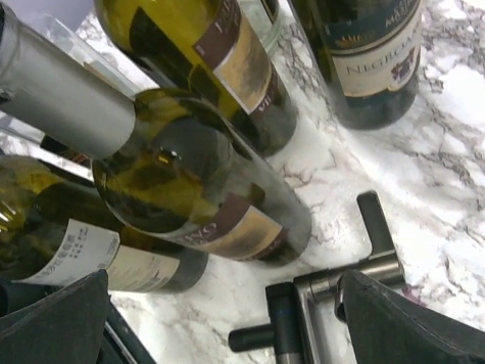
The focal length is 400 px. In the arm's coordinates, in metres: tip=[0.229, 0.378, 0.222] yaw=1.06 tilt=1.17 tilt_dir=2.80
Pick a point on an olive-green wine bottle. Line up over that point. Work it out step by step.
Olive-green wine bottle: pixel (29, 226)
Spot straight below the gripper: (327, 313)
Offset right in the picture ≈ -0.119 m
Offset up in the picture ≈ 0.039 m
Picture right, in the arm's axes = (cos(yaw), sin(yaw)) = (cos(1.06), sin(1.06)) = (0.489, 0.872)
Picture up, in the arm's axes = (-sin(yaw), cos(yaw)) = (-0.872, 0.489)
Move = offset right × picture right + offset up × picture up = -0.119 × (0.489, 0.872) + 0.039 × (-0.872, 0.489) = (-0.092, -0.085) m
Target = tip + move = (0.229, 0.378) + (-0.092, -0.085) = (0.137, 0.293) m
Distance to move = √((-0.092)² + (-0.085)²) = 0.125 m
Already lined up (within 0.02 m)? 0.125 ≥ 0.02, so no
